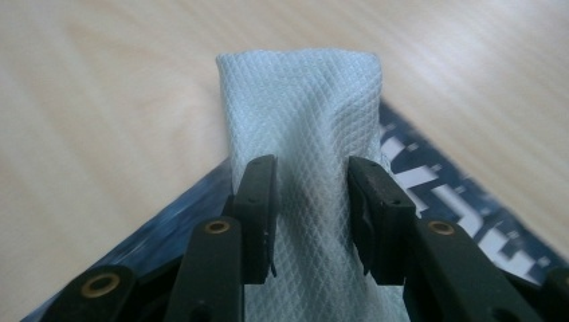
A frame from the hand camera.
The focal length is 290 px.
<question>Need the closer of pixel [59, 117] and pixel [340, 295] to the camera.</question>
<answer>Pixel [340, 295].</answer>
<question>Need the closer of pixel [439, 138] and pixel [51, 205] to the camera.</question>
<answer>Pixel [51, 205].</answer>
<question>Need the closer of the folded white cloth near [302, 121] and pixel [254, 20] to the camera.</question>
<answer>The folded white cloth near [302, 121].</answer>
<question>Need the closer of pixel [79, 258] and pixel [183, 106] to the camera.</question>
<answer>Pixel [79, 258].</answer>
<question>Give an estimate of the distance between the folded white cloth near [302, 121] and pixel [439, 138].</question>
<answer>3.4 inches.</answer>
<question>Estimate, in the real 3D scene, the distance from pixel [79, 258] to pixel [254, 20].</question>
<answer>5.4 inches.</answer>
